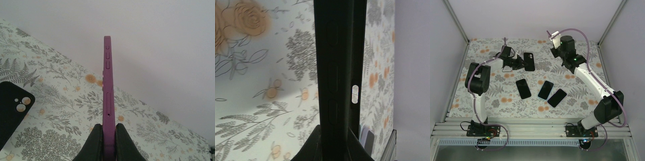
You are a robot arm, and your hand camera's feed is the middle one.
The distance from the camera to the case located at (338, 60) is 4.7cm.
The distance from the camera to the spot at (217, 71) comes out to 10.9cm.
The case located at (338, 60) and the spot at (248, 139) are 12.3cm apart.
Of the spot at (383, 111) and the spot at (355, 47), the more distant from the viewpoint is the spot at (383, 111).
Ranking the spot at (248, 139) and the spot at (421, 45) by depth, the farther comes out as the spot at (421, 45).
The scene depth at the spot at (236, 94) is 11.9cm.
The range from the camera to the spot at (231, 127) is 11.8cm.
